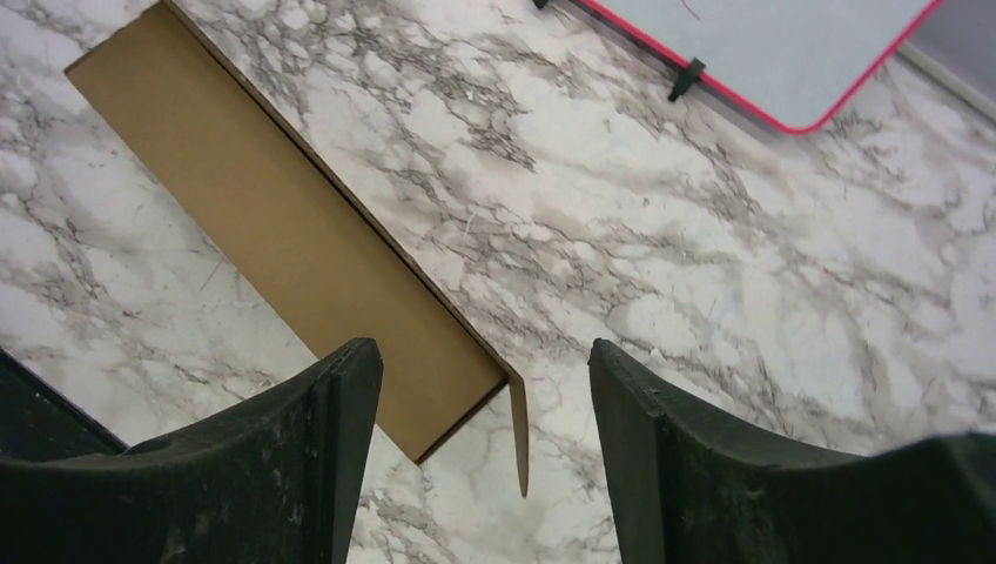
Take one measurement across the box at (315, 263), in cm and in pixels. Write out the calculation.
Actual size: about 6.2 cm
Opposite edges: (270, 305), (369, 214)
Size in pixels = sqrt((369 - 270)^2 + (305 - 214)^2) = 134 px
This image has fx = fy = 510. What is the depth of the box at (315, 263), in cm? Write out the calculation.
Distance = focal length * actual size / size in pixels = 510 * 6.2 / 134 = 23.6 cm
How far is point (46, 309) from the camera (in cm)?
39.7
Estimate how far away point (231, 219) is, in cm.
24.0
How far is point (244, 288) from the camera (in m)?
0.414
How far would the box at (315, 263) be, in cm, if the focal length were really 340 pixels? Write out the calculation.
Distance = focal length * actual size / size in pixels = 340 * 6.2 / 134 = 15.7 cm
